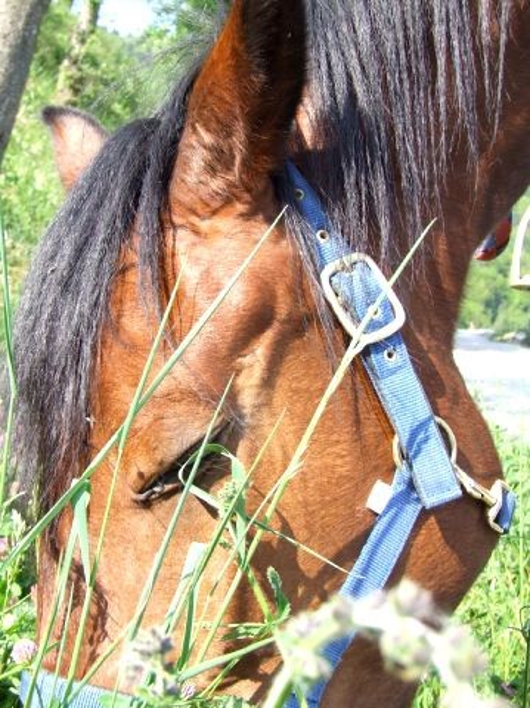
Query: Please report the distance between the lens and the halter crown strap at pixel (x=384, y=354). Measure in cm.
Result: ~93.9 centimeters
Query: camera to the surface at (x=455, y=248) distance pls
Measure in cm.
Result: ~103.9 centimeters
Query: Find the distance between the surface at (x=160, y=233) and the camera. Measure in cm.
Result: ~91.2 centimeters
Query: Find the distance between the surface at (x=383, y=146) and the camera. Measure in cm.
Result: ~97.5 centimeters
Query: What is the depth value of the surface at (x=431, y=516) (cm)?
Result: ~95.5 centimeters
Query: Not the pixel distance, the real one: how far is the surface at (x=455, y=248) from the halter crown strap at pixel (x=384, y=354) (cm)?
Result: ~14.4 centimeters
